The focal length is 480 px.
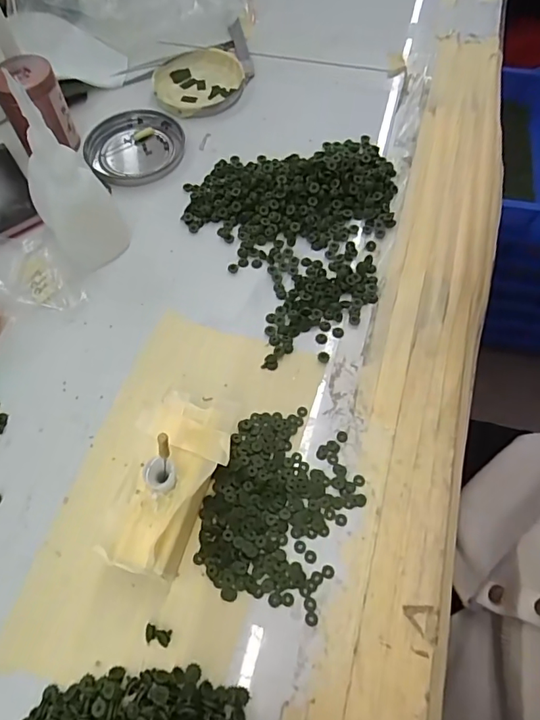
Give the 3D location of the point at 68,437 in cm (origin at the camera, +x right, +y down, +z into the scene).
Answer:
(-11.7, 4.4, 27.1)

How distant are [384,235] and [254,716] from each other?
282mm

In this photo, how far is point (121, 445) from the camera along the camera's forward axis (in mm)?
269

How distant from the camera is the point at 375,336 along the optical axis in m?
0.299

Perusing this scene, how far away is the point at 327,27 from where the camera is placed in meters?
1.265

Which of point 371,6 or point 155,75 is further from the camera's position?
point 371,6

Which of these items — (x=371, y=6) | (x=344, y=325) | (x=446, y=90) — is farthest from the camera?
(x=371, y=6)

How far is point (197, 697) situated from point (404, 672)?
92mm

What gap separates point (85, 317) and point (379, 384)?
7.46 inches

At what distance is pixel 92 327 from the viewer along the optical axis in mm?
301

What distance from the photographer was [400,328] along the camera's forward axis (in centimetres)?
29.7

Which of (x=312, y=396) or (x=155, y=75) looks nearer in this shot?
(x=312, y=396)

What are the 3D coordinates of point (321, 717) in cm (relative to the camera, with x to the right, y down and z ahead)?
(2.2, 15.4, 21.8)

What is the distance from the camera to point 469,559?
1.171ft

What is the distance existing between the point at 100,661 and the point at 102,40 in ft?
1.564

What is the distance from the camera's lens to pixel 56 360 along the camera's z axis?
11.47 inches

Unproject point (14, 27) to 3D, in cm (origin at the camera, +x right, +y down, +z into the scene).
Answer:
(-23.5, -30.6, 40.6)

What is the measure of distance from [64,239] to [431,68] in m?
0.346

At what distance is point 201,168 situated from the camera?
14.30 inches

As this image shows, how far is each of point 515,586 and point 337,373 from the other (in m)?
0.160

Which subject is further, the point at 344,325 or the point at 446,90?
the point at 446,90

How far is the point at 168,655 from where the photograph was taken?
0.225 metres

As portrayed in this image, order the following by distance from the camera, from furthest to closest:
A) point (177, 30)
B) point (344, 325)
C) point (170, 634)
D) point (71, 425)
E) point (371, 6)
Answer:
point (371, 6) > point (177, 30) > point (344, 325) > point (71, 425) > point (170, 634)
